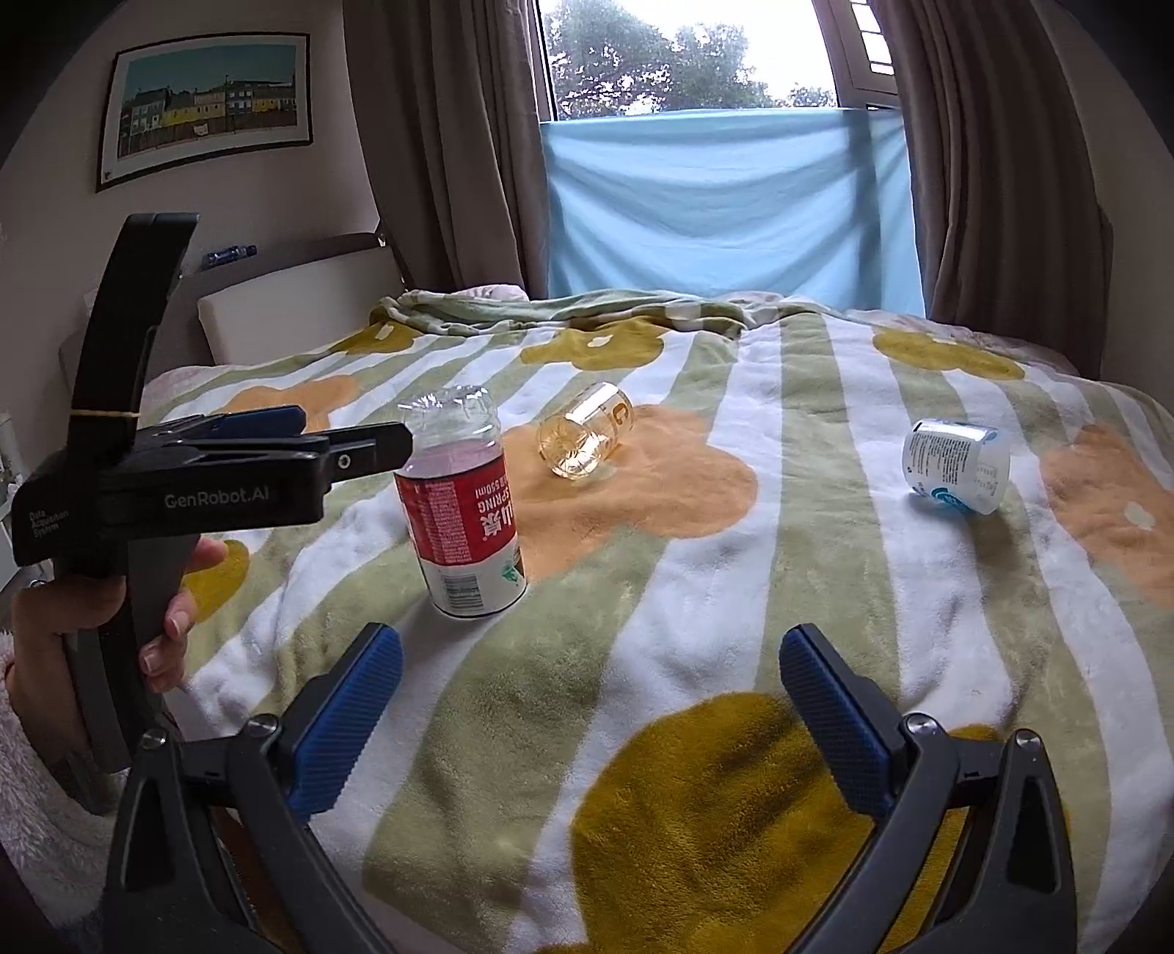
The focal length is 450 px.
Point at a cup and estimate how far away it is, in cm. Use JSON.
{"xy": [582, 440], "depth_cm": 34.7}
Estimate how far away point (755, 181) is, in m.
0.867
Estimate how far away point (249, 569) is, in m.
0.282
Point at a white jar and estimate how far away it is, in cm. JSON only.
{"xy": [954, 467], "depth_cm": 21.3}
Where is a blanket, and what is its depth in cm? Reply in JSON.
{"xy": [734, 586], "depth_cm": 21.6}
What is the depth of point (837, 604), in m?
0.190
